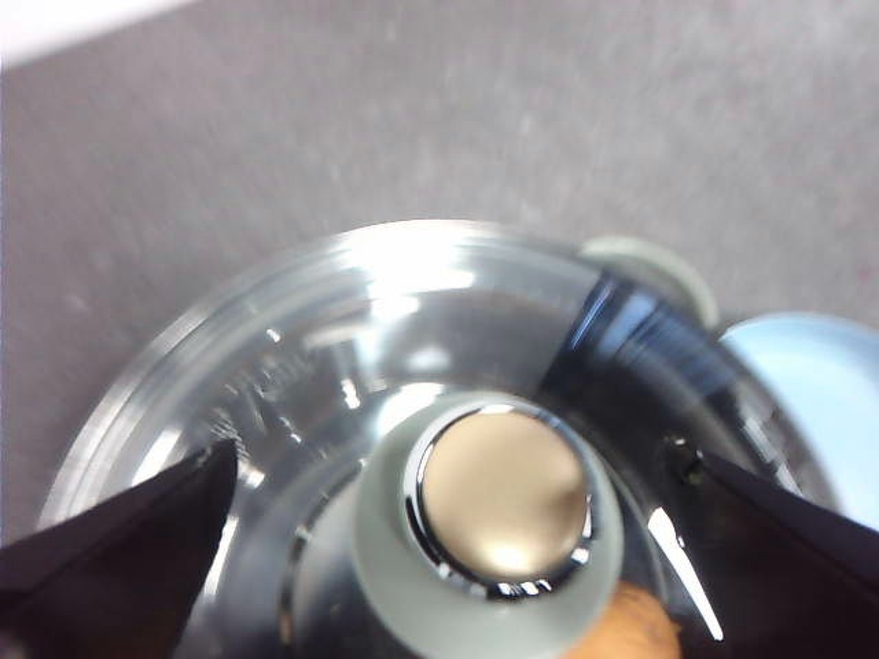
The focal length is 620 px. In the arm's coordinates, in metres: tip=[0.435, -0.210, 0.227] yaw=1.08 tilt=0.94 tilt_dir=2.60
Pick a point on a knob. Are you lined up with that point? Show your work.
Knob: at (501, 501)
Where the gripper would land if it went straight down: (445, 480)
Offset right in the picture ≈ 0.013 m
Offset up in the picture ≈ -0.005 m
Picture right, in the arm's axes = (cos(yaw), sin(yaw)) = (cos(1.08), sin(1.08)) = (0.471, 0.882)
Picture up, in the arm's axes = (-sin(yaw), cos(yaw)) = (-0.882, 0.471)
Move = offset right × picture right + offset up × picture up = 0.013 × (0.471, 0.882) + (-0.005) × (-0.882, 0.471) = (0.011, 0.009) m
Target = tip + move = (0.435, -0.210) + (0.011, 0.009) = (0.446, -0.201) m
Length of the move = √(0.011² + 0.009²) = 0.014 m
Lined up (within 0.02 m)? 0.014 < 0.02, so yes
